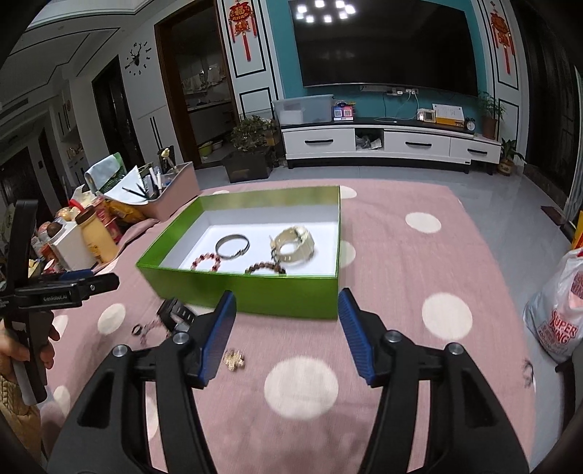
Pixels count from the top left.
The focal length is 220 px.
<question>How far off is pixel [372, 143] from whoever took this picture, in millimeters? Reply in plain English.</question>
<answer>The range from the camera to pixel [372, 143] is 1673 millimeters.</answer>
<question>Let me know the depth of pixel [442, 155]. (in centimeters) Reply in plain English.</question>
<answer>Pixel [442, 155] has a depth from the camera of 146.5 centimeters.</answer>
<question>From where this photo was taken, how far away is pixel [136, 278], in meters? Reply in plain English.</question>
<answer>From the viewpoint of this photo, pixel [136, 278] is 0.358 meters away.</answer>
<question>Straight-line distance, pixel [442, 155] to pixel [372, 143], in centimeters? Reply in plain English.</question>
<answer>Measured point to point, pixel [442, 155] and pixel [372, 143] are 63.1 centimeters apart.</answer>
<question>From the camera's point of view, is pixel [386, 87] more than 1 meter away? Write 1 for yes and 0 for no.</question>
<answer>1</answer>
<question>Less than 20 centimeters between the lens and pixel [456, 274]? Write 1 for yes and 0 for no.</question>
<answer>0</answer>
